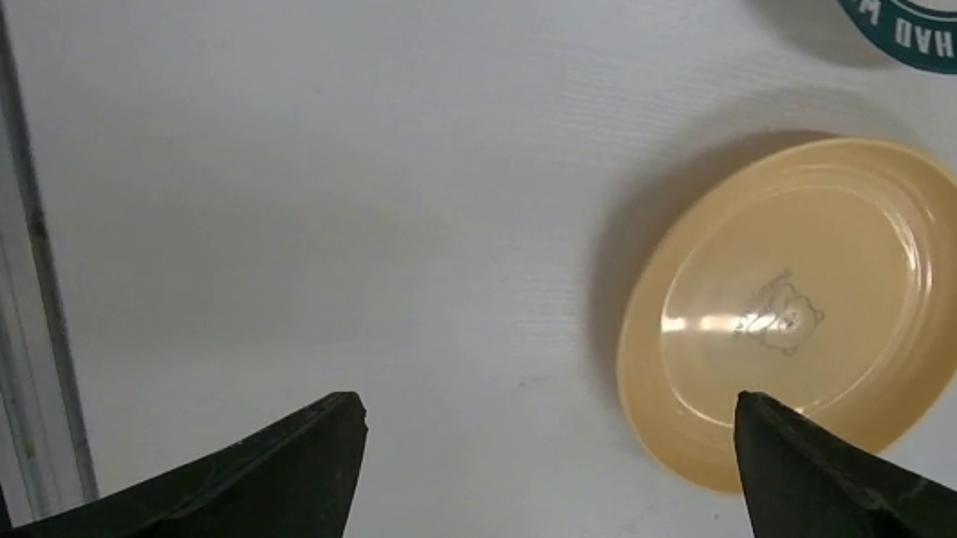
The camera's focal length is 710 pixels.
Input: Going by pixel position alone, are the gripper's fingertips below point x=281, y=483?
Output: no
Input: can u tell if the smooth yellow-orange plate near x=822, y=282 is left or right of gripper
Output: right
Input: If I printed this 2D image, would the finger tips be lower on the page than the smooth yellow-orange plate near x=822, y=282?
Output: yes
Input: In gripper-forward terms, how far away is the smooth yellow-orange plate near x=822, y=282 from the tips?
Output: 6.4in
